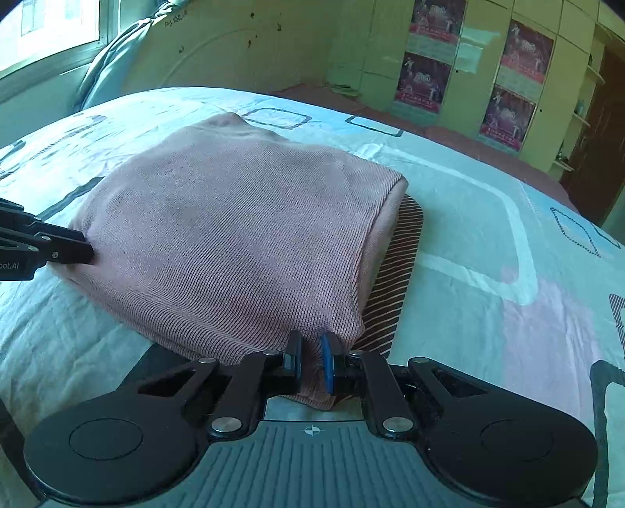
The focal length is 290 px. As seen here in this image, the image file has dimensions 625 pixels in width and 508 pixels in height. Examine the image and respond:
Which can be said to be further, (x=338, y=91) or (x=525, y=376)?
(x=338, y=91)

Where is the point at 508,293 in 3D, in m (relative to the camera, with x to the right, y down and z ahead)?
(0.173, 0.021, 0.216)

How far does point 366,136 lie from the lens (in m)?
0.433

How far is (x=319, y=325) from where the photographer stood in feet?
0.451

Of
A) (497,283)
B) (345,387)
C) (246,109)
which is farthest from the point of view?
(246,109)

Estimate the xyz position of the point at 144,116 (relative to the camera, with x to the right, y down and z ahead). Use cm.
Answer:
(-30.3, -27.6, 40.5)

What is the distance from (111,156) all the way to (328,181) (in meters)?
0.294

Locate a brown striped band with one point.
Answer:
(395,281)

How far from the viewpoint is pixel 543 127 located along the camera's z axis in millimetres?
1590

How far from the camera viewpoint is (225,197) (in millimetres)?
197

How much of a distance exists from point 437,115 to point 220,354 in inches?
98.20

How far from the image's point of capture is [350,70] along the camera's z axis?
2026mm

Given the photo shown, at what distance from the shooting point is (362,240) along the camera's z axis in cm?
18.3

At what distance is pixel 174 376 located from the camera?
7.5 cm

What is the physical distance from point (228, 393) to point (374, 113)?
1.947 metres

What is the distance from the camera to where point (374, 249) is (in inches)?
7.30

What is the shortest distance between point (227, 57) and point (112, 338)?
4.476ft

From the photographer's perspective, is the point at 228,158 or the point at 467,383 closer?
the point at 467,383
